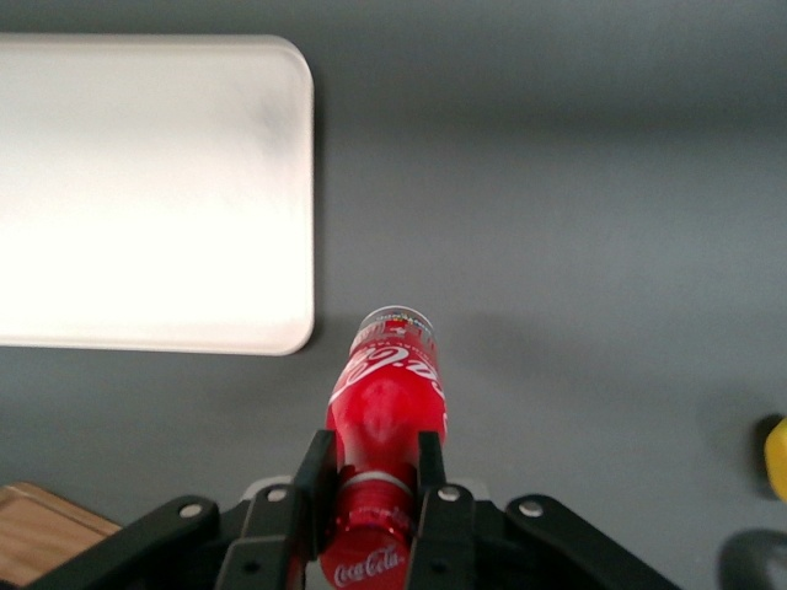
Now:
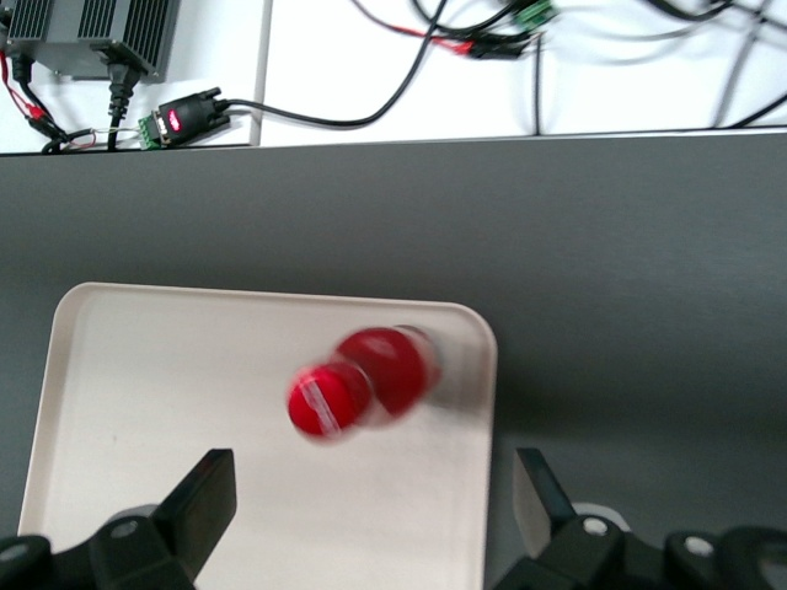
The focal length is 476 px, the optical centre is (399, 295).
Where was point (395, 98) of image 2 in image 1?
out of view
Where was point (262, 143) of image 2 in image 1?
out of view
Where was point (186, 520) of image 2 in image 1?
on the gripper
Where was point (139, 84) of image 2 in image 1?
out of view
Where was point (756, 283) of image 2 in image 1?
[514, 22]
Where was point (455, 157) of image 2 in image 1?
out of view
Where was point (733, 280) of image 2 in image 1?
[497, 20]
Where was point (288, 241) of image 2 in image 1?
out of view
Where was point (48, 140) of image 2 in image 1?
out of view
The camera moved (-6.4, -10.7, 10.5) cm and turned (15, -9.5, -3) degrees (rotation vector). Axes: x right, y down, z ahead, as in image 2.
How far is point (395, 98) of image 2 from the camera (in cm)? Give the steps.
Match in image 1: out of view, so can't triangulate
Estimated depth ~ 40.8 cm
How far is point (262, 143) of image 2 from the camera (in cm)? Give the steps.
Match in image 1: out of view, so can't triangulate
Estimated depth ~ 43.0 cm
